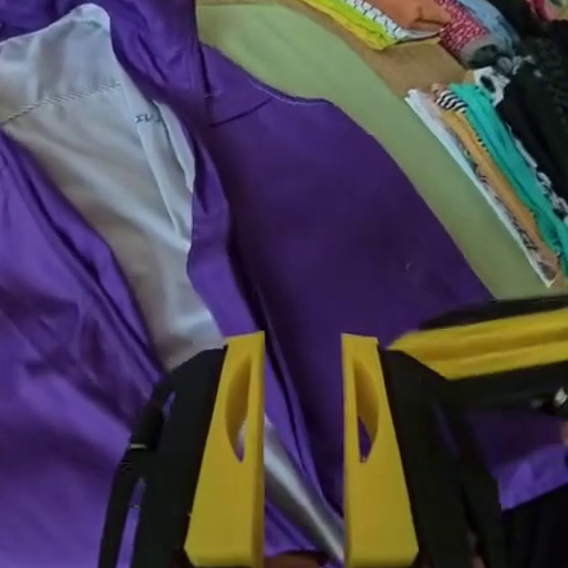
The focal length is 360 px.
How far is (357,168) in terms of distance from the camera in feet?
1.139

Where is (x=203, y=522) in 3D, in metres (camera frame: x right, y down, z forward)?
(-0.017, 0.047, 0.060)

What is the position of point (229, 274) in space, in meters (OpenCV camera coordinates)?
(-0.036, -0.007, 0.237)

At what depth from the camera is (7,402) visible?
6.65 inches

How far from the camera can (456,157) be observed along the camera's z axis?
1.576 ft

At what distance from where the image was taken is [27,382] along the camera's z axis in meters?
0.178

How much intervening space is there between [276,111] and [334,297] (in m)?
0.209

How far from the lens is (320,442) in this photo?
0.221 meters

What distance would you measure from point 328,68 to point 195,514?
543mm

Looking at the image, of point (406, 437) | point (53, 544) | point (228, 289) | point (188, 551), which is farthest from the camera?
point (228, 289)

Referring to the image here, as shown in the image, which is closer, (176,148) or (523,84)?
(176,148)

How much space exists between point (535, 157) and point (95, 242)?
522 millimetres

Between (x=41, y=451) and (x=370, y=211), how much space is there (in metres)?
0.313

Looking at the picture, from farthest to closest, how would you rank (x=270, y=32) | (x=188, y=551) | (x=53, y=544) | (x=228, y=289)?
(x=270, y=32)
(x=228, y=289)
(x=53, y=544)
(x=188, y=551)

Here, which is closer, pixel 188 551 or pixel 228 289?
pixel 188 551

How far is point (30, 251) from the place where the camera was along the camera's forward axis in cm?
21.1

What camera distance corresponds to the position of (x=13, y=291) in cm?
19.7

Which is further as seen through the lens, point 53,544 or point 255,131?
point 255,131

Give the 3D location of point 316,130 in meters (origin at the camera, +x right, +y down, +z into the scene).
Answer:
(0.032, -0.158, 0.357)

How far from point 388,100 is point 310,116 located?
0.651 ft

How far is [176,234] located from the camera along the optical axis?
0.834 ft

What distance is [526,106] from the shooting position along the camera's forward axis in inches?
16.23

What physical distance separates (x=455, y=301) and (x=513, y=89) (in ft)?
1.196
